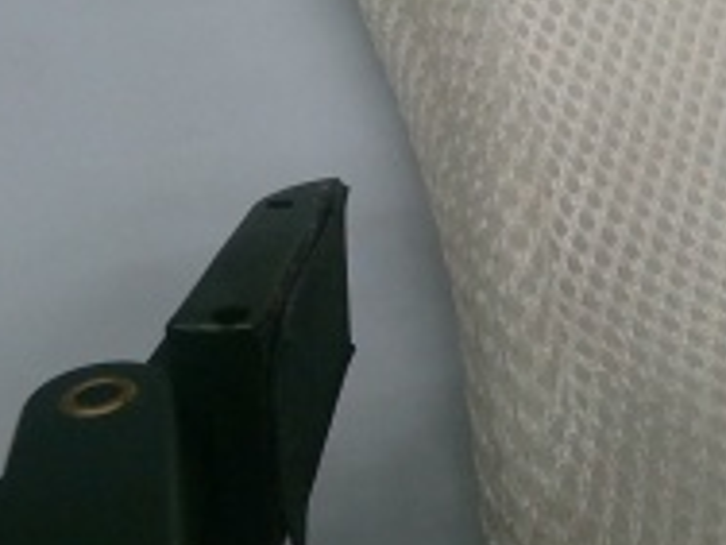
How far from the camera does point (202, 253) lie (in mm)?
143

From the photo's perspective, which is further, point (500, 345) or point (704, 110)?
point (704, 110)

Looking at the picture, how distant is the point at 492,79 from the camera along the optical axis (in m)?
0.14

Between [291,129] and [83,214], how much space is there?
3.8 centimetres

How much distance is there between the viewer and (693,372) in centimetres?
12.6

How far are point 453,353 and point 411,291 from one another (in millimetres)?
13

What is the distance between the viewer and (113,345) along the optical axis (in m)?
0.14

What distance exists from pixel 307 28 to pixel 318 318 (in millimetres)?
88

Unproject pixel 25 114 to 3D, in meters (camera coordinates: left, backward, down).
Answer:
(0.059, -0.154, -0.028)

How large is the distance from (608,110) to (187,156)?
0.250 feet

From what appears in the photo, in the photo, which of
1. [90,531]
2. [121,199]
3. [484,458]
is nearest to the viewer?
[90,531]

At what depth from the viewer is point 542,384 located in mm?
125

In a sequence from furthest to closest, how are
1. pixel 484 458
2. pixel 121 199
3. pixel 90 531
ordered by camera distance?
pixel 121 199 → pixel 484 458 → pixel 90 531

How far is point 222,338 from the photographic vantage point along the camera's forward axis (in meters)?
0.07

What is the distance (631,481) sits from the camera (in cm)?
12.2

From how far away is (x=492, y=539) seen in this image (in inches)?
4.74

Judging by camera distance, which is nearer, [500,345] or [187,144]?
[500,345]

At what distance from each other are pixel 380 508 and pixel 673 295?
0.188ft

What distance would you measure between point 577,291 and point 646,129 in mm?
36

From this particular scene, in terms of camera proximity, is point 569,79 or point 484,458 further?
point 569,79

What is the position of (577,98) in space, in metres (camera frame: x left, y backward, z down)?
(-0.040, -0.150, -0.032)

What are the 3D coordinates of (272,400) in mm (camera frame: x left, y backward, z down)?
(7, -72, 10)

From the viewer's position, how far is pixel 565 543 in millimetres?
118
